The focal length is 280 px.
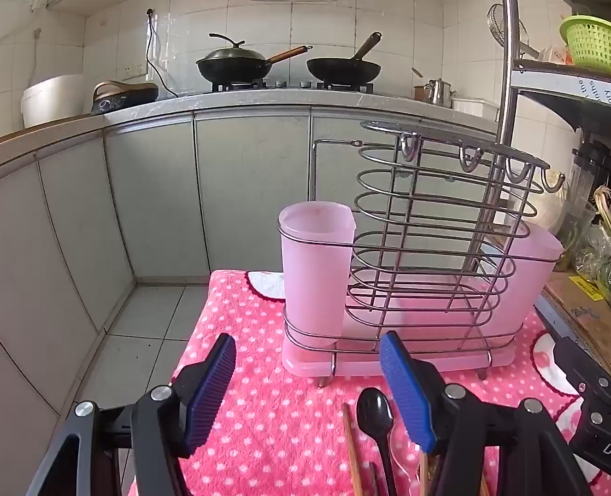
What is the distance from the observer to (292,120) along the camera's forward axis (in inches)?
34.39

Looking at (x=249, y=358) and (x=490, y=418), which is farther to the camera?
(x=249, y=358)

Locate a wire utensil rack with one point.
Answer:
(431, 248)

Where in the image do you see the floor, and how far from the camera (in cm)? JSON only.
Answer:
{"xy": [145, 321], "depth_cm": 96.4}

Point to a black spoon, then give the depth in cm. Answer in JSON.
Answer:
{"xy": [375, 413], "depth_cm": 22.3}

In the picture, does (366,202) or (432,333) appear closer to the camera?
(432,333)

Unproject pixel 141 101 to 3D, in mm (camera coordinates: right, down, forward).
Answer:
(-631, -579, 856)

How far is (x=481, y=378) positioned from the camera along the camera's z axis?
25.8 centimetres

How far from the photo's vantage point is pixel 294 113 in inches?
33.89

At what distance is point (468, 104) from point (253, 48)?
1057mm

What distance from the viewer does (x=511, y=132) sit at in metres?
0.458

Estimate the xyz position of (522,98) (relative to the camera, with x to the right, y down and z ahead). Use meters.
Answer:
(0.815, -0.589, 0.727)

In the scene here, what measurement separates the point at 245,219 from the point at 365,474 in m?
0.945

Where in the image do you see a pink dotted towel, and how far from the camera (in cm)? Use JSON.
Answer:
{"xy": [265, 436], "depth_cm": 21.0}

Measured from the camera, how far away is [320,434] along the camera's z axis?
215 millimetres

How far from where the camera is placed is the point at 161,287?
115.8 cm

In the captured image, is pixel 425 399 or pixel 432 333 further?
pixel 432 333

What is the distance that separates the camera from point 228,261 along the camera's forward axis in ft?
3.666

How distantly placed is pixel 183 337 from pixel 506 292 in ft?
3.203

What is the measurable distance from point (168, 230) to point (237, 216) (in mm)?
292

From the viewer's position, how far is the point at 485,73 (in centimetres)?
89.6
